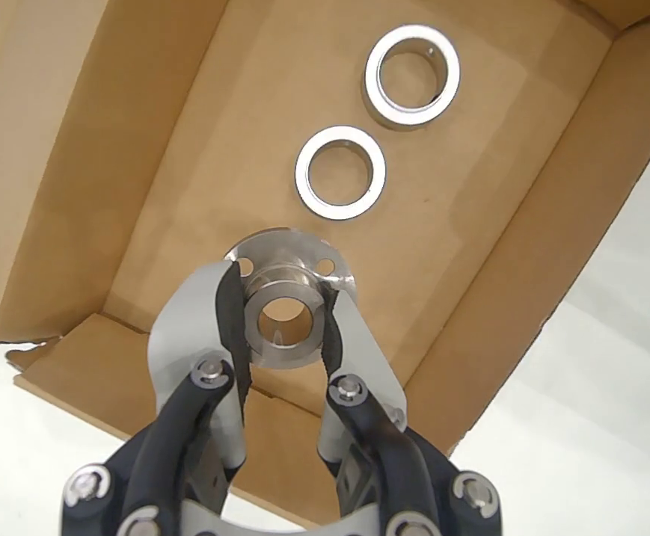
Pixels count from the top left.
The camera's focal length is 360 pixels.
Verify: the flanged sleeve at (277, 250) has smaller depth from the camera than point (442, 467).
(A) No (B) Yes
A
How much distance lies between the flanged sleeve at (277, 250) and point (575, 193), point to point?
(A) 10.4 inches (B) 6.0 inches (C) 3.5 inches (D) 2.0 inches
B
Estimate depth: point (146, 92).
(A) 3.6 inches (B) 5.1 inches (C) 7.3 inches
C
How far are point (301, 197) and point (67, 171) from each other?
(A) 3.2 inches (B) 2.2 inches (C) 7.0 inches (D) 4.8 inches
D
